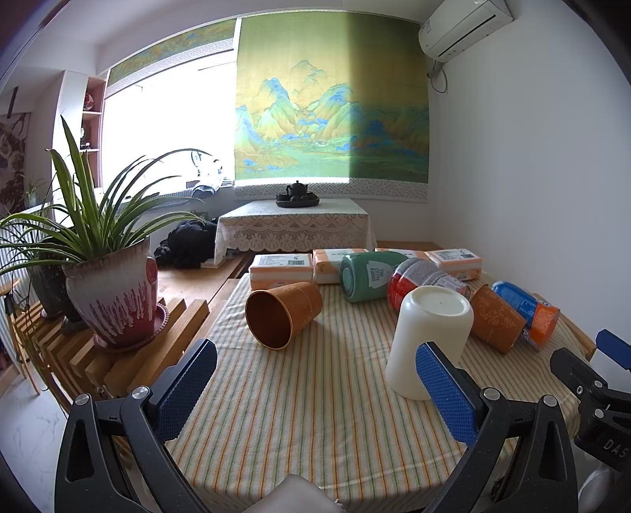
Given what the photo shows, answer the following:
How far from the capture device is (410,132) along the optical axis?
151.6 centimetres

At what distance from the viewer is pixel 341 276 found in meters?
0.400

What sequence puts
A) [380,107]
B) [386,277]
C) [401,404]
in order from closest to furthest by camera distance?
[401,404]
[386,277]
[380,107]

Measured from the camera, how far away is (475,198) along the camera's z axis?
3.962 feet

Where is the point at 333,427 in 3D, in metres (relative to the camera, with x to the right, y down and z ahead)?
(0.015, 0.140, 0.182)

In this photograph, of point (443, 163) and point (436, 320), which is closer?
point (436, 320)

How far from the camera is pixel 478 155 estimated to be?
43.23 inches

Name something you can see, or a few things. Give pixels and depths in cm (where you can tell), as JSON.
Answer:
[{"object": "cream cup", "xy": [427, 339]}, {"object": "green can", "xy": [366, 276], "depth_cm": 34.9}, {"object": "potted plant", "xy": [114, 292], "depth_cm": 22.5}, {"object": "orange cup", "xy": [282, 313]}, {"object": "striped tablecloth", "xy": [315, 394], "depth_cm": 21.8}]

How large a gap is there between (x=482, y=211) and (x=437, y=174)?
24.81 inches

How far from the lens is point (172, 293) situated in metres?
1.023

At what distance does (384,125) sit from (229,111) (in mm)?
1185

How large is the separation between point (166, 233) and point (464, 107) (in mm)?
2482

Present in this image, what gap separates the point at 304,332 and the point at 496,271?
48.60 inches

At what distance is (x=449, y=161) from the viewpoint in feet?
4.723

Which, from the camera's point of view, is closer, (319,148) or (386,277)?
(386,277)

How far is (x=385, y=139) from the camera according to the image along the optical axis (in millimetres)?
1550

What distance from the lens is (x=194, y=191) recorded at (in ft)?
5.301

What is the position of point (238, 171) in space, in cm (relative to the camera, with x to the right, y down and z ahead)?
(-58.3, -73.1, 165.0)
